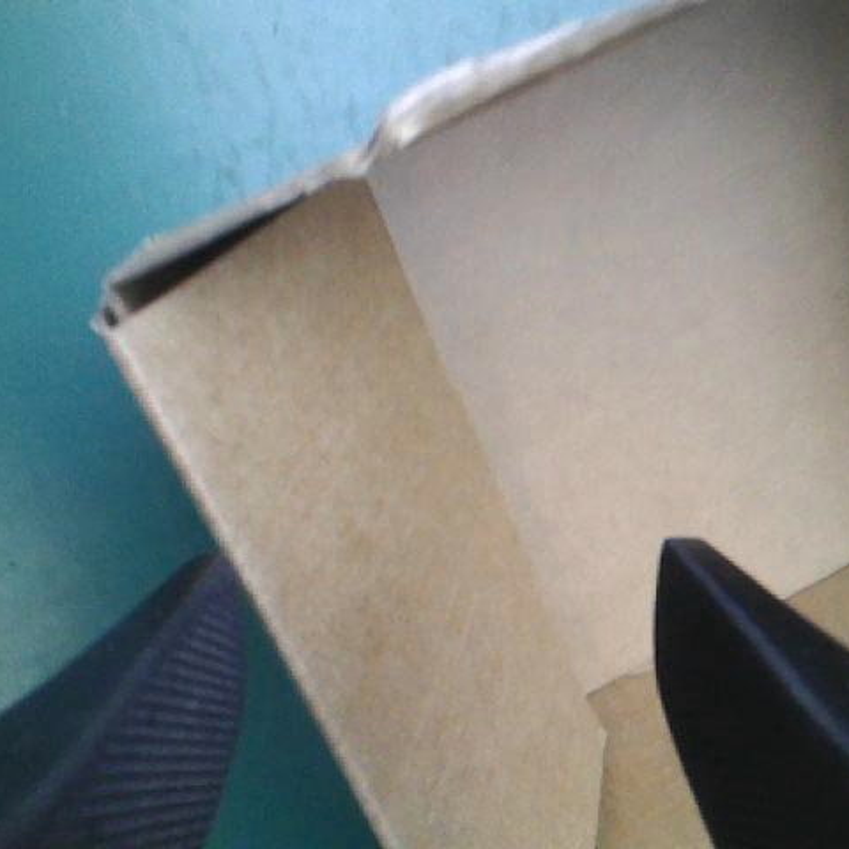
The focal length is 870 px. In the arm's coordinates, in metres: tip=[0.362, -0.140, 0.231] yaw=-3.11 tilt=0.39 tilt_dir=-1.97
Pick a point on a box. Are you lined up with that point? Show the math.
Box: pixel (655, 275)
Spot straight below the gripper: (363, 484)
Gap right in the picture ~ 0.090 m
Gap up in the picture ~ 0.060 m
Picture right, in the arm's axes = (cos(yaw), sin(yaw)) = (cos(-3.11), sin(-3.11)) = (-1.000, -0.032)
Picture up, in the arm's axes = (-sin(yaw), cos(yaw)) = (0.032, -1.000)
Move = gap right * picture right + gap up * picture up = 0.090 * (-1.000, -0.032) + 0.060 * (0.032, -1.000) = (-0.088, -0.063) m
Goal = tip + move = (0.362, -0.140) + (-0.088, -0.063) = (0.274, -0.203) m
Length of the move = sqrt((-0.088)**2 + (-0.063)**2) = 0.108 m
Lined up (within 0.02 m)? 0.108 >= 0.02, so no
